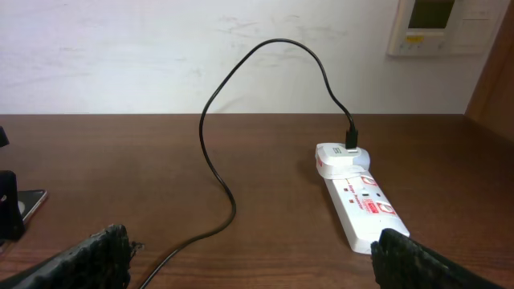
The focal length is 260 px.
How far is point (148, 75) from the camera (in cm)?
56.5
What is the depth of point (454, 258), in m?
0.280
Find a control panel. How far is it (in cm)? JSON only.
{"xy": [434, 23], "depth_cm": 53.2}
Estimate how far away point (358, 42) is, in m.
0.547
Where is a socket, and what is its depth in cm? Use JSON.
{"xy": [358, 200], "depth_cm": 31.9}
